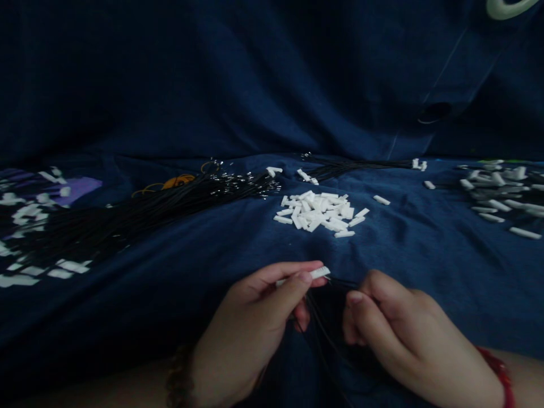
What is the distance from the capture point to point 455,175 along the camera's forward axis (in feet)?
1.158

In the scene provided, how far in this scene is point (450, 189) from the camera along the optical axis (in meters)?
0.321

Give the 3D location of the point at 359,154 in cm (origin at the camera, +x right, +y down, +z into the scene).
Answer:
(19.6, -14.7, 38.5)

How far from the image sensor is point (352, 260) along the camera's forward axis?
0.723ft

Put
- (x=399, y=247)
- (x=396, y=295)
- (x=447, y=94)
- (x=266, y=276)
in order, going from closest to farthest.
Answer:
(x=396, y=295)
(x=266, y=276)
(x=399, y=247)
(x=447, y=94)

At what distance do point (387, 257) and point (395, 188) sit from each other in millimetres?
195

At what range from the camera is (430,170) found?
0.365 m

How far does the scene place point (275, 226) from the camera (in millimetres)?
279

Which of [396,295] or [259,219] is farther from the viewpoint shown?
[259,219]

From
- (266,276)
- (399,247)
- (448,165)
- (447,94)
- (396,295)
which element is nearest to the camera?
(396,295)

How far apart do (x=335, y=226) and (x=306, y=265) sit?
0.119m

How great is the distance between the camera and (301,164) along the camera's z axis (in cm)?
40.2

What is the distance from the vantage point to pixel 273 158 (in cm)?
41.5

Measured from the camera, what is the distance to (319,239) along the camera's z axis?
25.2 cm

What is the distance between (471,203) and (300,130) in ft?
1.224

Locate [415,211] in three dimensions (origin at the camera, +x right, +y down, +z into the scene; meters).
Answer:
(0.241, 0.017, 0.275)

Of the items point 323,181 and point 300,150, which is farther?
point 300,150

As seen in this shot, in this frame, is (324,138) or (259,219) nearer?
(259,219)

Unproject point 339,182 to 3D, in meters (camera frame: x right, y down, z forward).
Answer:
(0.138, -0.059, 0.352)

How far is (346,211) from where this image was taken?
0.287 metres

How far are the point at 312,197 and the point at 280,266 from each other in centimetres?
17.3

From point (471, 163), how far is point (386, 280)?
1.660 feet

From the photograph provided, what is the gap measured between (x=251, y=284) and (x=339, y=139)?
378 millimetres
